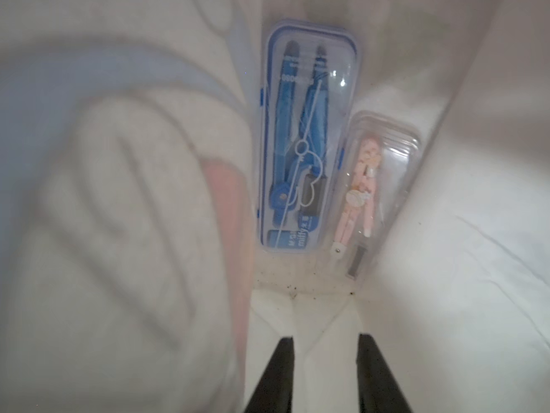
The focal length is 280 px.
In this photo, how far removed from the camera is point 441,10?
129mm

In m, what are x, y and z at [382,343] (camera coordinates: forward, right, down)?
(0.251, 0.101, 0.118)

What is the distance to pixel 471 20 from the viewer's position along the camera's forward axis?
12.1 cm

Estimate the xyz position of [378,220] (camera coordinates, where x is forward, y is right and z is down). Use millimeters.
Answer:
(217, 84, 10)

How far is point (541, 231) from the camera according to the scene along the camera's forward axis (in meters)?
0.118

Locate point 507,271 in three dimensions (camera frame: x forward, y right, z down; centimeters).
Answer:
(14.0, 12.9, 3.4)

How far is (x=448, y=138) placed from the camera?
14.9 centimetres

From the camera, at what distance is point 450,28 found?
0.424ft

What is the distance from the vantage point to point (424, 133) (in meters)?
0.160

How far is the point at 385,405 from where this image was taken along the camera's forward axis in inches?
2.57

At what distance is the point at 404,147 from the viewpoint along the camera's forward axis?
0.175 metres

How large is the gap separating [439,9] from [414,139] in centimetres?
6.6

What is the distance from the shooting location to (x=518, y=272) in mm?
134

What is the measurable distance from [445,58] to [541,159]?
0.218ft
